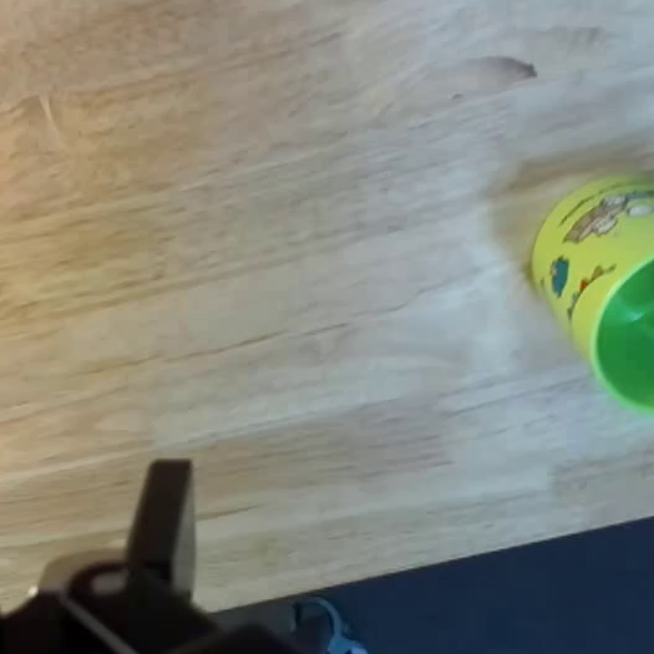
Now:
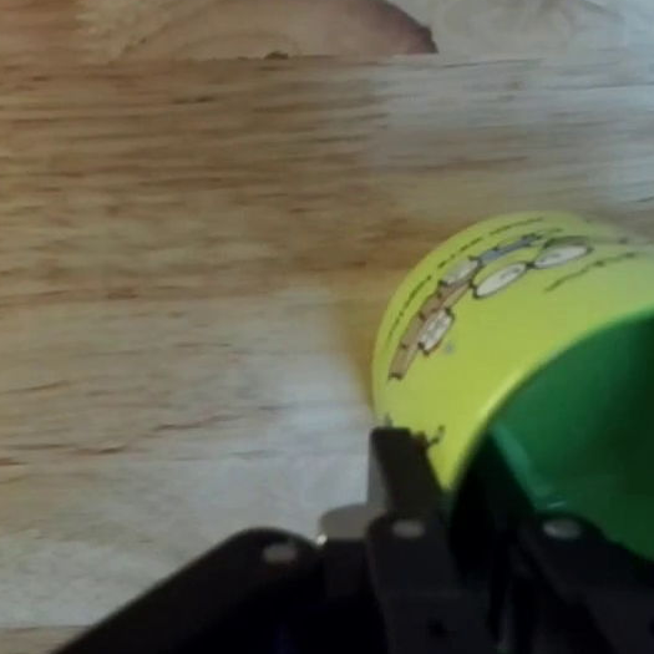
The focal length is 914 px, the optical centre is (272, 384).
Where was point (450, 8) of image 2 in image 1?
[541, 52]
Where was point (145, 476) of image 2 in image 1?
[415, 317]
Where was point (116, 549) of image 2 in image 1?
[405, 357]
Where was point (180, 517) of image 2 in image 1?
[436, 334]
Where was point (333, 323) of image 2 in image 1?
[502, 219]
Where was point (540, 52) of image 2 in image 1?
[590, 63]
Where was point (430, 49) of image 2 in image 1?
[533, 75]
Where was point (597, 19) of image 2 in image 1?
[617, 40]
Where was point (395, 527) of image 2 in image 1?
on the gripper
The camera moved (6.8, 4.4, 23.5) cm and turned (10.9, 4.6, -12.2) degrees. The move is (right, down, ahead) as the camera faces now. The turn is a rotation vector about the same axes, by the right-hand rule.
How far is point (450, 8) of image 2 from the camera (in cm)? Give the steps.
In image 1: (541, 52)
Lens distortion: small
Without the rotation = (541, 52) rotated by (-10.9, -4.6, 12.2) degrees = (495, 294)
Parallax in y = 294 - 8 = 286 px
Pixels from centre = 294 - 384 = -90 px
Depth = (focal length * move down - pixels from centre * move ahead) / parallax = (914 * 4.4 - (-90) * 23.5) / 286 = (4021.6 - (-2115)) / 286 = 6136.6 / 286 = 21.5 cm
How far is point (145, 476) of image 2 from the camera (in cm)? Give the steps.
In image 1: (415, 317)
Lens distortion: small
Without the rotation = (415, 317) rotated by (-10.9, -4.6, 12.2) degrees = (334, 514)
Parallax in x = 334 - 145 = 189 px
Pixels from centre = 334 - 272 = 62 px
Depth = (focal length * move right - pixels from centre * move ahead) / parallax = (914 * 6.8 - 62 * 23.5) / 189 = (6215.2 - 1457) / 189 = 4758.2 / 189 = 25.2 cm
